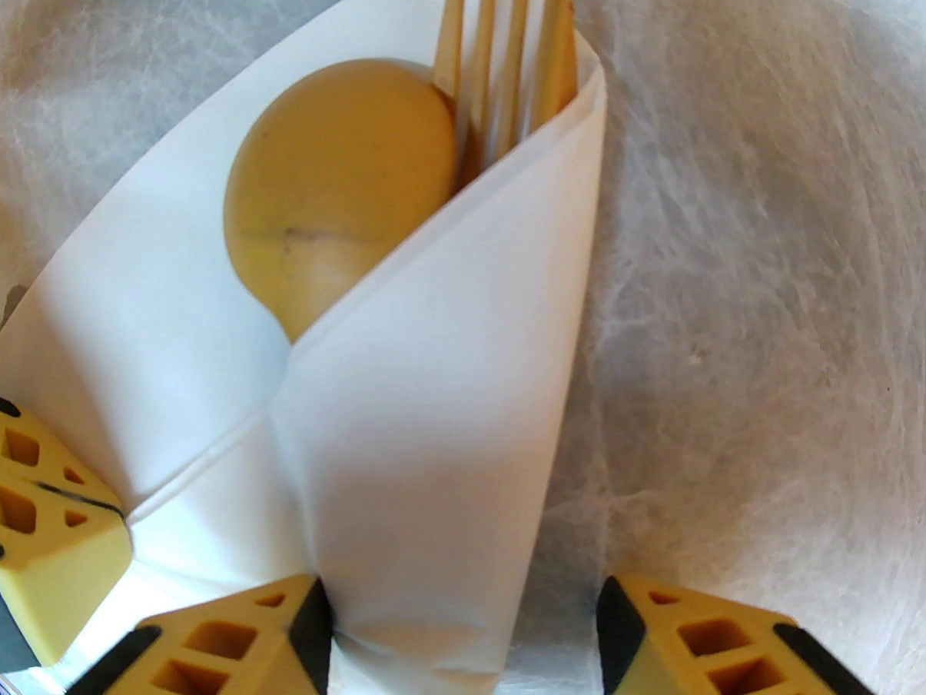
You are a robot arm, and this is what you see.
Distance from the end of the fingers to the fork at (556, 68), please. The fork at (556, 68) sits 9.3 centimeters from the gripper's fingertips.
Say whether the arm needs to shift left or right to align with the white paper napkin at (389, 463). Relative to my fingers, the white paper napkin at (389, 463) is on my left.
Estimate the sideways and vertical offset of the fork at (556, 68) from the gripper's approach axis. Aligning the claw with the fork at (556, 68) in the gripper's own frame takes 1.4 centimeters to the right and 8.8 centimeters up.
